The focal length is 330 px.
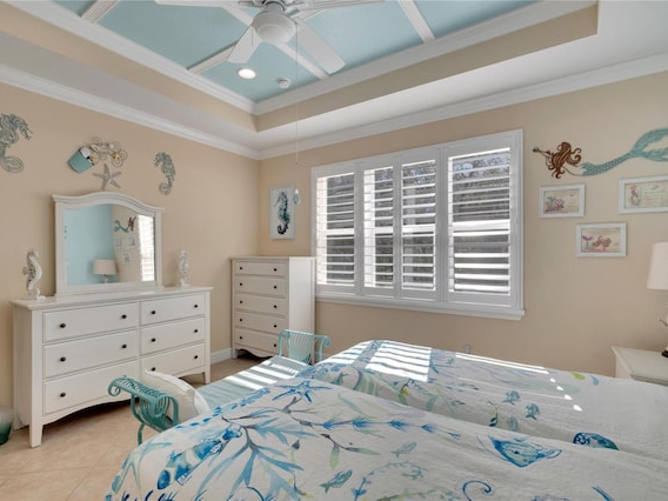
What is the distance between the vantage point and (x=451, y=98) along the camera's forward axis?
2.99m

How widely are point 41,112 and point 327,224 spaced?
108 inches

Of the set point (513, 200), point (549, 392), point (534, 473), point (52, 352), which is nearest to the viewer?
point (534, 473)

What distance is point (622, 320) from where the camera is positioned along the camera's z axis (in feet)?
8.11

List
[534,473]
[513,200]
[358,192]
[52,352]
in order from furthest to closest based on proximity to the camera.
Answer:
[358,192] > [513,200] > [52,352] > [534,473]

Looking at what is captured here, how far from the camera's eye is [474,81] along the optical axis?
106 inches

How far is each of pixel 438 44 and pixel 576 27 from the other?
0.89 meters

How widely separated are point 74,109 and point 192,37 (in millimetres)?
1281

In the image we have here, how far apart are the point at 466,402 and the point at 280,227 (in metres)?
3.35

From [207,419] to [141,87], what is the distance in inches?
108

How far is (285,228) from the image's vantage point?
4336mm

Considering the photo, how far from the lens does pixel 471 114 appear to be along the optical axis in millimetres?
3074

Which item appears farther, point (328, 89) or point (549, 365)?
point (328, 89)

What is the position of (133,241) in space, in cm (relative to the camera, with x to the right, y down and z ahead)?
(-197, -9, 329)

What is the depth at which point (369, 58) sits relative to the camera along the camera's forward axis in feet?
9.37

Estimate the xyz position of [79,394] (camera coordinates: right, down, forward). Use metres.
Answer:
(-1.91, 1.08, 2.52)

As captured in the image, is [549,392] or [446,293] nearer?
[549,392]

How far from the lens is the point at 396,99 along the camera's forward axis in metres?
3.00

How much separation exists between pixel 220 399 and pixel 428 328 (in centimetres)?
204

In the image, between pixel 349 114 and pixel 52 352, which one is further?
pixel 349 114

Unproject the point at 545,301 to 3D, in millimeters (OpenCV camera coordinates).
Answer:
(1732, 419, 2749)

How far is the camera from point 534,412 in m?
1.34

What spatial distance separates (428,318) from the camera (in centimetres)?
328
